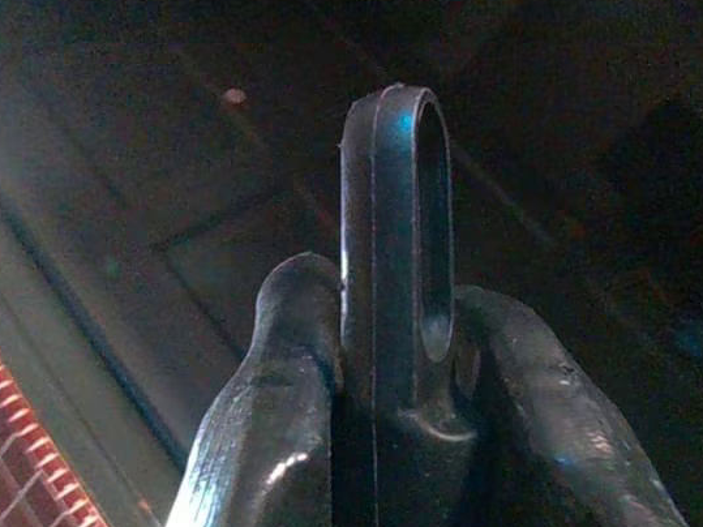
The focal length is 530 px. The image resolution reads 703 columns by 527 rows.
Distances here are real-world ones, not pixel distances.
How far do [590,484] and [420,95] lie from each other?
51mm

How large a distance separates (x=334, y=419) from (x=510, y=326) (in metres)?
0.026

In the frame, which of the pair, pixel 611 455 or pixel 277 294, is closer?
pixel 611 455

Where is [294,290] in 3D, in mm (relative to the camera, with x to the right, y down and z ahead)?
(-8, 4, 75)

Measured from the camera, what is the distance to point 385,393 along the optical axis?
68mm

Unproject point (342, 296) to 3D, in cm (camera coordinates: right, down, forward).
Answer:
(-0.1, 0.4, 7.3)

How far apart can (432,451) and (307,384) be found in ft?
0.060

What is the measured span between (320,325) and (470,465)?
0.085 feet

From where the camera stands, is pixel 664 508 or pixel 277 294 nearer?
pixel 664 508

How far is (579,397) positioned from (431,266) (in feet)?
0.080

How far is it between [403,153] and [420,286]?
0.058ft

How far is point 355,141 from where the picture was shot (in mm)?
73

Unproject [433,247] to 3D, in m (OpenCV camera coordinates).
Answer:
(0.011, -0.002, 0.074)

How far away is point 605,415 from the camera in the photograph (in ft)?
0.196

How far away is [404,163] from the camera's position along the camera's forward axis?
0.071 m

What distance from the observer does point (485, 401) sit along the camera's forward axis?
0.068 m

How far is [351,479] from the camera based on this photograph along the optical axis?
0.069 meters

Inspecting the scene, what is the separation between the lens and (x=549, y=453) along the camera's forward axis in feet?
0.188

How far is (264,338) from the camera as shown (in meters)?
0.068

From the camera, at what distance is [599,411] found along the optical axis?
60 millimetres
